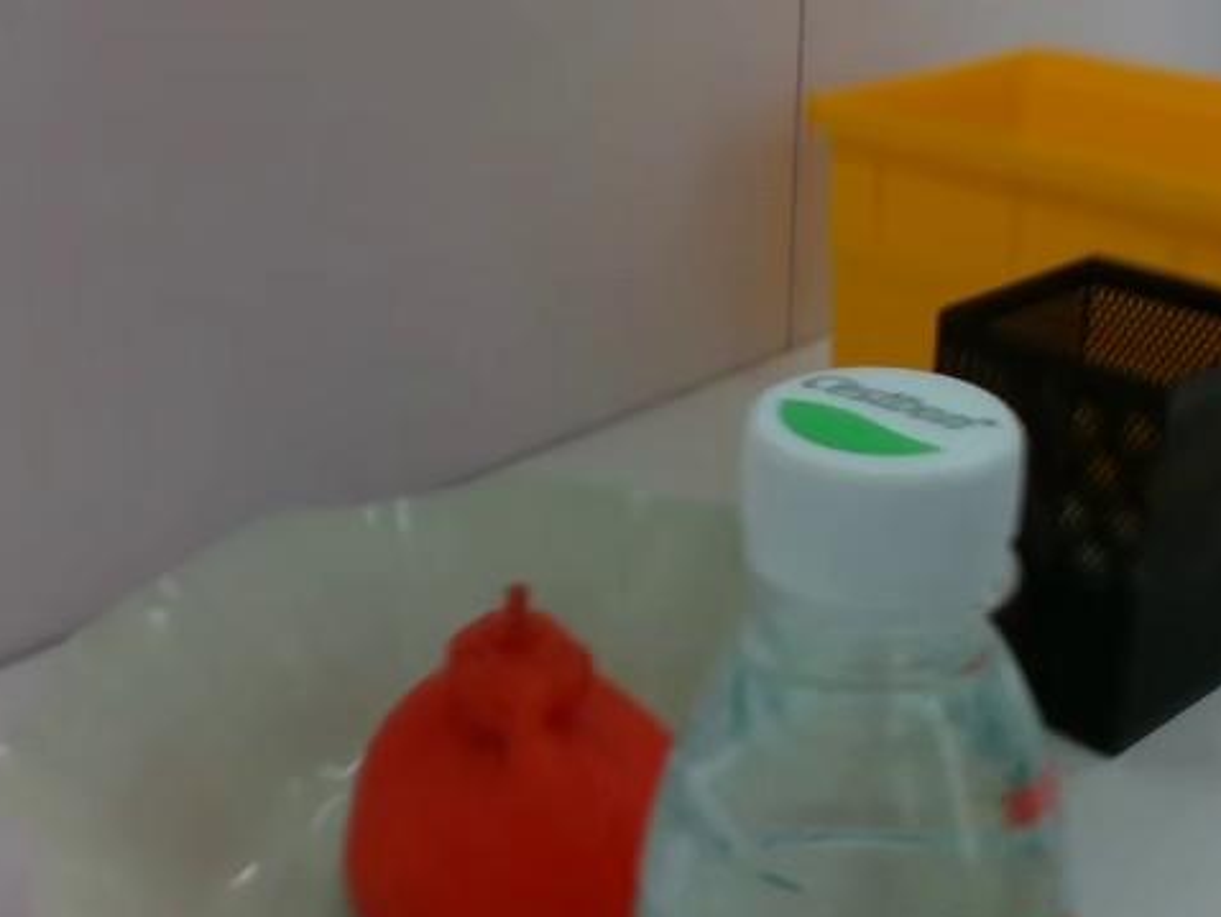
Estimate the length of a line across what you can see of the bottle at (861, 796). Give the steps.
True span ≈ 5.2 cm
Edge pixels: (660, 796), (1053, 796)
Span in the image = 1053 - 660 = 393 px
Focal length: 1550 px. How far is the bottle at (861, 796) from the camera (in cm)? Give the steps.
Distance = focal length · true span / span in the image = 1550 · 5.2 / 393 = 20.5 cm
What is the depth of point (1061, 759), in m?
0.422
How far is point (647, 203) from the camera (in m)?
0.580
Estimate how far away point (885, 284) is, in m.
0.587
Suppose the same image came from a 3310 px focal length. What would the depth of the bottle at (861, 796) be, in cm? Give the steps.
Distance = focal length · true span / span in the image = 3310 · 5.2 / 393 = 43.8 cm
